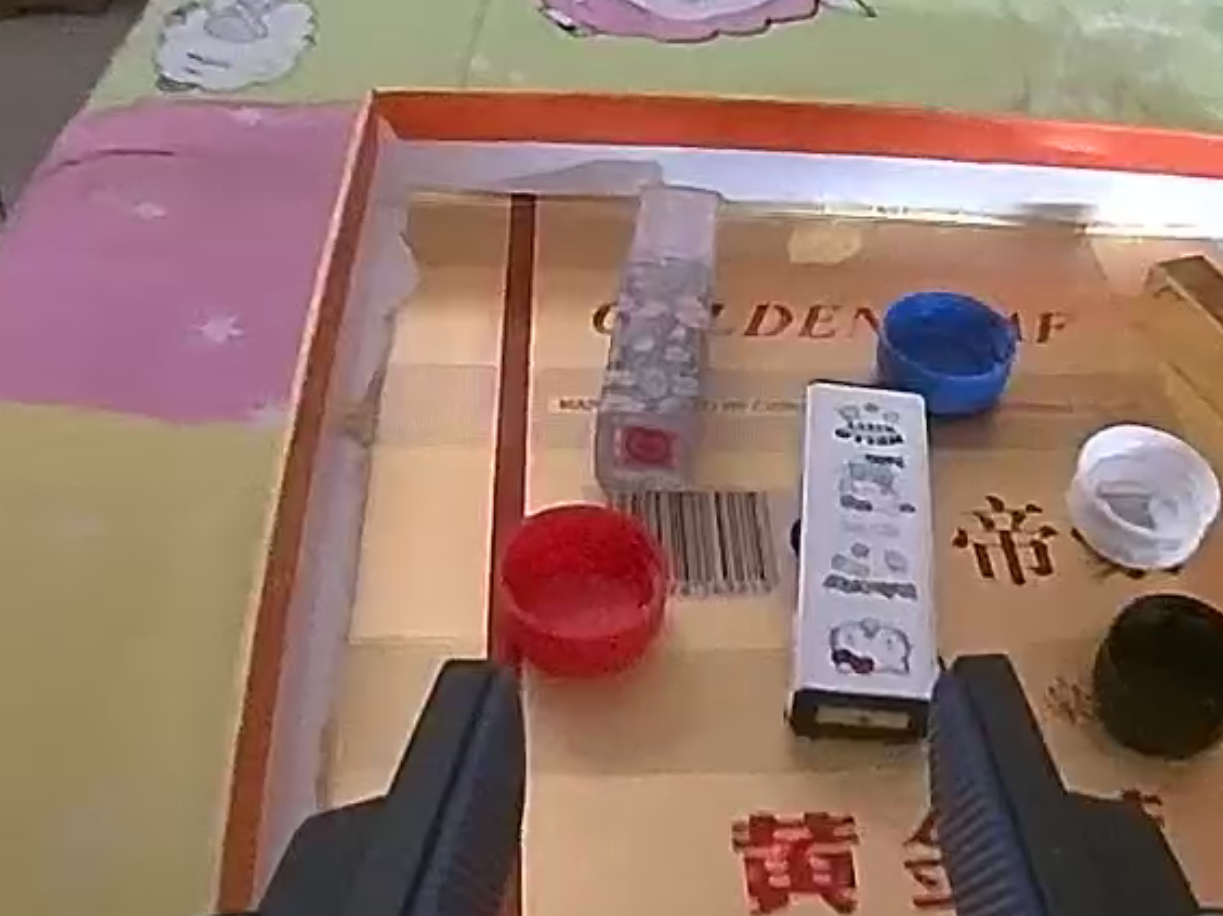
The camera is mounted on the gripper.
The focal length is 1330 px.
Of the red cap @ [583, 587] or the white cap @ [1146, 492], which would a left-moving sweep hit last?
the red cap
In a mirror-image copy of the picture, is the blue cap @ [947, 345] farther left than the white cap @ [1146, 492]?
no
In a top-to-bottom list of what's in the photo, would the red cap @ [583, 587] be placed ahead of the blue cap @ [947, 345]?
no
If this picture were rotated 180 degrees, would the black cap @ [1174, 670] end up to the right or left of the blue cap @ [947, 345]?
left
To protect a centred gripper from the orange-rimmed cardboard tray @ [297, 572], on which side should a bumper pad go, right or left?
left
